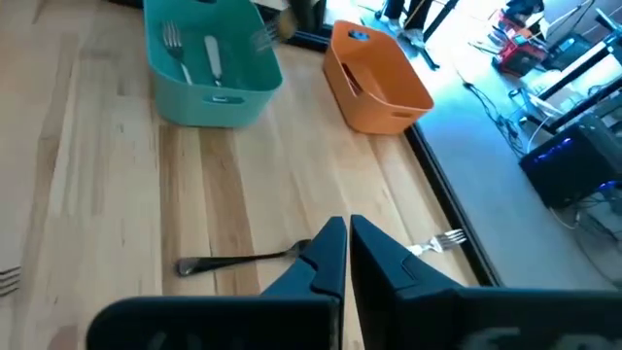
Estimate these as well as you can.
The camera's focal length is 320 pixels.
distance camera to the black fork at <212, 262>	30.4 cm
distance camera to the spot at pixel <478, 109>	294.3 cm
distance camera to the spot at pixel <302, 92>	51.8 cm
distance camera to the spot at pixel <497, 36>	410.9 cm
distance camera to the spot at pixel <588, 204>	260.2 cm
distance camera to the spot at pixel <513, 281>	181.6 cm
